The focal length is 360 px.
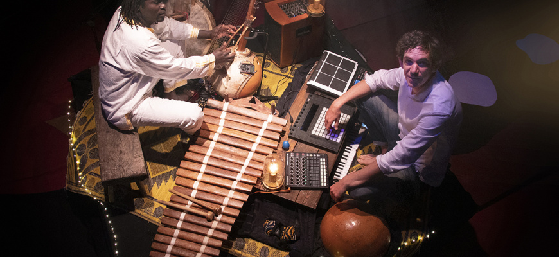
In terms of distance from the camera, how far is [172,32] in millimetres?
4125

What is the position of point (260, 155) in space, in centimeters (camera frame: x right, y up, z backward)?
(-19, -27, -366)

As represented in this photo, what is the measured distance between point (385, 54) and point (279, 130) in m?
2.02

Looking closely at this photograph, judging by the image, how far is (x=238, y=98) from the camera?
4.30 metres

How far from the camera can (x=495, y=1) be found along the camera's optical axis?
3600 mm

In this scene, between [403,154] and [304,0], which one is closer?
[403,154]

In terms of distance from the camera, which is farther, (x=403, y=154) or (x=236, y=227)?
(x=236, y=227)

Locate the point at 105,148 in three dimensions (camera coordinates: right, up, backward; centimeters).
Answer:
(-175, -20, -363)

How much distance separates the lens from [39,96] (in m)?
4.68

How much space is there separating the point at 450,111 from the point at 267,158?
1.72 meters

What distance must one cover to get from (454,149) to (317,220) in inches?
61.2

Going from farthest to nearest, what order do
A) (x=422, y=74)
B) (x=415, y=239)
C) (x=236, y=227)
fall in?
(x=236, y=227)
(x=415, y=239)
(x=422, y=74)

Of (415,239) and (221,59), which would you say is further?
(221,59)

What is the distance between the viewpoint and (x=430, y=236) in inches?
139

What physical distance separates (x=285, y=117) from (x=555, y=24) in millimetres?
2555

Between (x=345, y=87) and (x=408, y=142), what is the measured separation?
1.25m

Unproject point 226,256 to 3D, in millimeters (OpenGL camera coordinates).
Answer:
(-558, -1341, -3789)

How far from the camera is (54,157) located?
4.37 m

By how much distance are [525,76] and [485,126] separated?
576 millimetres

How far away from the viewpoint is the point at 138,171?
3500 mm

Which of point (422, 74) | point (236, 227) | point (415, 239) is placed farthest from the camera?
point (236, 227)

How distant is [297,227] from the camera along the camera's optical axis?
12.5ft

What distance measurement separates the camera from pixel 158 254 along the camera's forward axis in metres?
3.28
